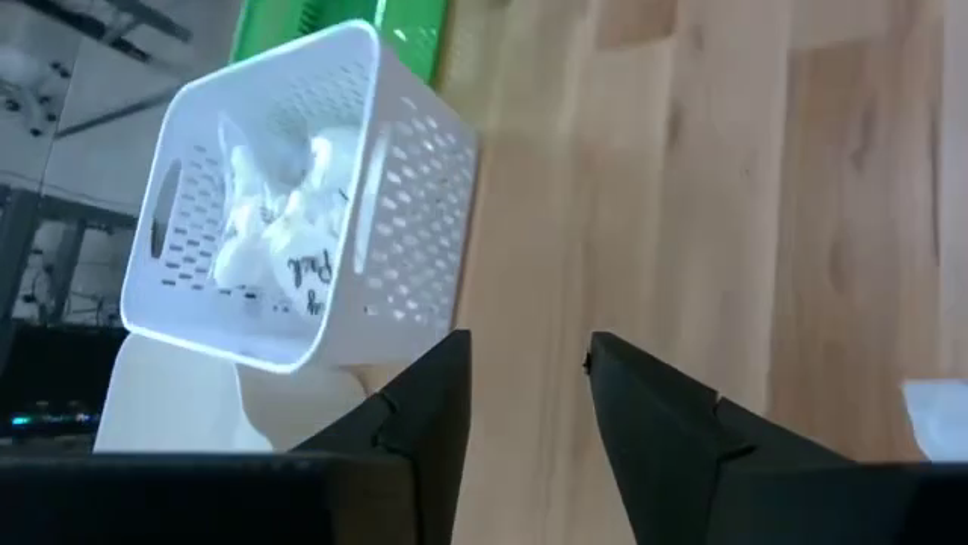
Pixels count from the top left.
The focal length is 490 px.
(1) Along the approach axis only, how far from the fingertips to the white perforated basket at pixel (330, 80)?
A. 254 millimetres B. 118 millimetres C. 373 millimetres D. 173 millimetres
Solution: D
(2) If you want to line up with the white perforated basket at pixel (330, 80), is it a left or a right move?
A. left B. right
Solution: A
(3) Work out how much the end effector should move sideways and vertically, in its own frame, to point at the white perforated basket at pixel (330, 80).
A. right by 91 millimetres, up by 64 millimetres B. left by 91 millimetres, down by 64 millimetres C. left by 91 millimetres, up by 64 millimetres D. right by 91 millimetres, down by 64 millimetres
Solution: C
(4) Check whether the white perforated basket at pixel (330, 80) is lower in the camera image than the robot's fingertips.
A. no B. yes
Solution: A
